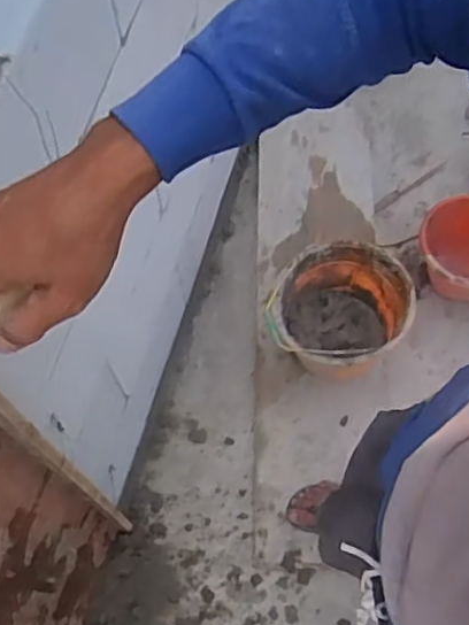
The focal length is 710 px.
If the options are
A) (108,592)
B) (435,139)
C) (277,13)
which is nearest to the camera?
(277,13)

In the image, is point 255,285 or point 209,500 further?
point 255,285

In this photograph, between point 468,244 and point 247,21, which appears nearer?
point 247,21

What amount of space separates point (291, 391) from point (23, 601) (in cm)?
79.8

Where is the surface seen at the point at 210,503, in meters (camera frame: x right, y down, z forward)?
(-0.053, 0.430, 1.555)

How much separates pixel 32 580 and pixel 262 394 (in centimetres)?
73.8

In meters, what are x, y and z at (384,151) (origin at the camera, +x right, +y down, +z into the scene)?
(0.413, -0.438, 2.008)

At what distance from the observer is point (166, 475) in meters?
1.588

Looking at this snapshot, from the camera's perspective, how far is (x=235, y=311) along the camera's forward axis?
1.774 metres

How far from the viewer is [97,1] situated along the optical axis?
93.5cm

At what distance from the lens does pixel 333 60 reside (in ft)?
1.432

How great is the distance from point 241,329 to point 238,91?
1342mm

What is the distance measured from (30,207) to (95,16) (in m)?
0.605

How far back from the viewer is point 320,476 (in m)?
1.571

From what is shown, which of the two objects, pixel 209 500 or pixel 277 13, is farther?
pixel 209 500

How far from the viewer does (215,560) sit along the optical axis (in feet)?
4.893

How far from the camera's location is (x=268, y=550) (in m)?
1.497

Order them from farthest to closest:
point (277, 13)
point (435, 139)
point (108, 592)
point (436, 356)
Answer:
point (435, 139) > point (436, 356) > point (108, 592) > point (277, 13)

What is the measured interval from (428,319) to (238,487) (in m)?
0.609

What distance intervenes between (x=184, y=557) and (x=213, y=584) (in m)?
0.084

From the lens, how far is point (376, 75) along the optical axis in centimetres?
46.7

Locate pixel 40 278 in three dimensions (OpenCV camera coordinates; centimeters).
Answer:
(-11.7, -1.9, 43.2)

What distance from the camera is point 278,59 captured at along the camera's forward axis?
42.4 cm
